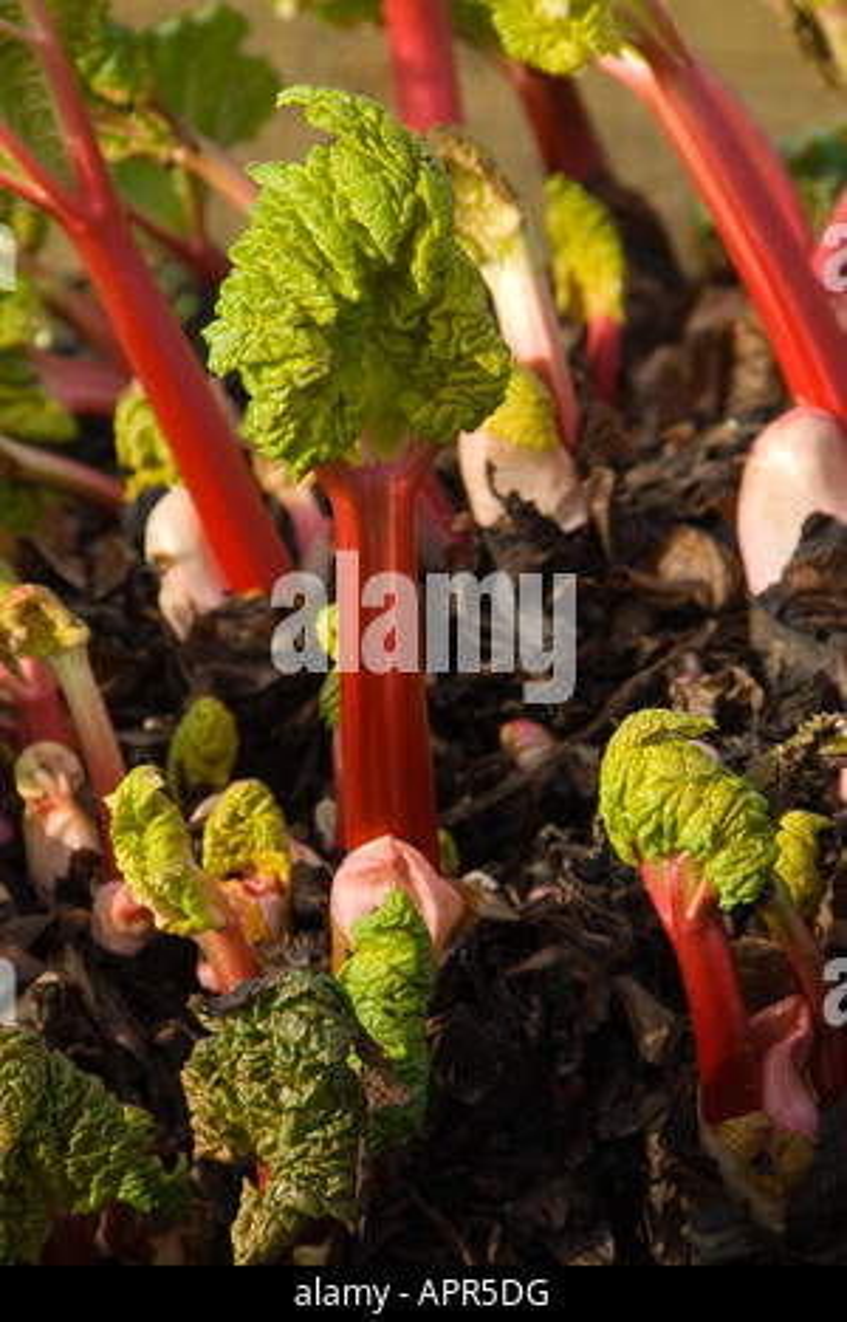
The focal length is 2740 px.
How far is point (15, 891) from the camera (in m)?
0.66
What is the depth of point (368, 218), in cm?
54.8
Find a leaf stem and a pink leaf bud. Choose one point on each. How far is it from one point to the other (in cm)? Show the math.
Leaf stem: pixel (393, 690), depth ≈ 59.4 cm
Pink leaf bud: pixel (52, 814), depth ≈ 65.5 cm
Gap across the image ≈ 8.8 cm
Depth gap = 65.5 − 59.4 = 6.1 cm
Total distance = √(gap across the image² + depth gap²) = √(8.8² + 6.1²) = 10.7 cm
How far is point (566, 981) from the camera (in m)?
0.60
